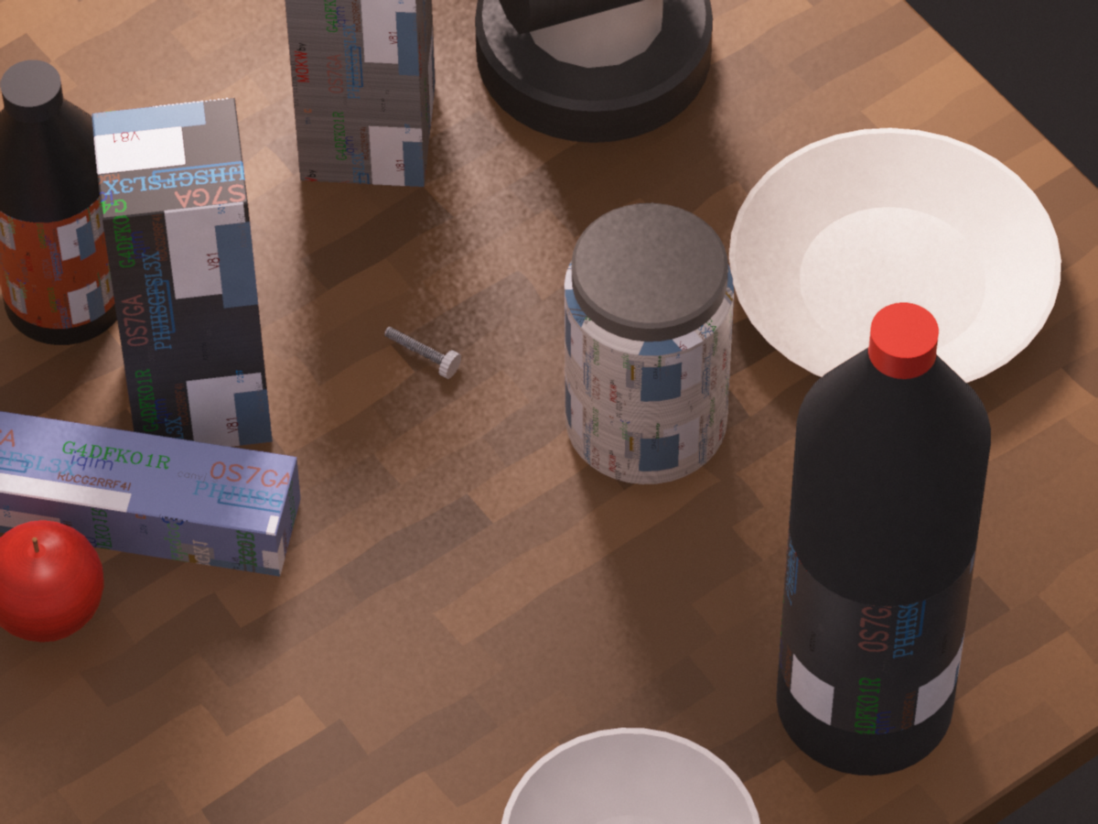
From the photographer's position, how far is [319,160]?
228.8cm

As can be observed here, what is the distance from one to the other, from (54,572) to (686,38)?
1.562 feet

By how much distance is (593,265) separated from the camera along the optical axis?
2098 mm

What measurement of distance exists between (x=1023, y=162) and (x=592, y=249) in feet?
1.041

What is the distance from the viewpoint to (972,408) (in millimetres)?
1910

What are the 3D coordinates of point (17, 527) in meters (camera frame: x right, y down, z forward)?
(-0.264, 0.057, 2.119)

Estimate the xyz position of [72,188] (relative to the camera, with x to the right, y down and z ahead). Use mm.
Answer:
(-239, -112, 2144)

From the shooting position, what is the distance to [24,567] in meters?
2.099

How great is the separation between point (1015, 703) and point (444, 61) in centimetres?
50.3

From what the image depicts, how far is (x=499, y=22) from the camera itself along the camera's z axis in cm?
232.2

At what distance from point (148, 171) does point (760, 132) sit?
41.1 cm

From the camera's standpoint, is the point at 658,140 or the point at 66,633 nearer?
the point at 66,633

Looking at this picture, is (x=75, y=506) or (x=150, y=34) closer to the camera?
(x=75, y=506)

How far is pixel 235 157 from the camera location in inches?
80.95

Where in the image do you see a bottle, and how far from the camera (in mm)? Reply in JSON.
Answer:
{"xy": [50, 212], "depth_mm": 2150}

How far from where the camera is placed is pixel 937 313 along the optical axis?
7.371ft

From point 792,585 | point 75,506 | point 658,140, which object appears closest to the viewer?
point 792,585

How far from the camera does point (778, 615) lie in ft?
7.037

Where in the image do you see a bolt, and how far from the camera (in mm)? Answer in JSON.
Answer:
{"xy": [427, 352], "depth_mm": 2228}
